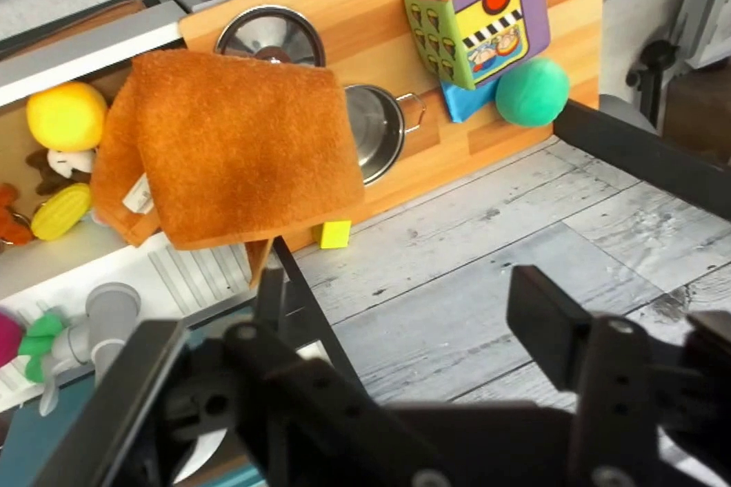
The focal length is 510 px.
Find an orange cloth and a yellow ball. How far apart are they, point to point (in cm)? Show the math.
Orange cloth: at (246, 149), depth ≈ 40.2 cm
Yellow ball: at (67, 116), depth ≈ 43.0 cm
Difference in the image plane ≈ 16.0 cm
Depth difference = 43.0 − 40.2 = 2.8 cm
Distance = √(difference in the image plane² + depth difference²) = √(16.0² + 2.8²) = 16.2 cm
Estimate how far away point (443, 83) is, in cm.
47.8
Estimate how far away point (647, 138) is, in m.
0.46
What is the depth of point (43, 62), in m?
0.42
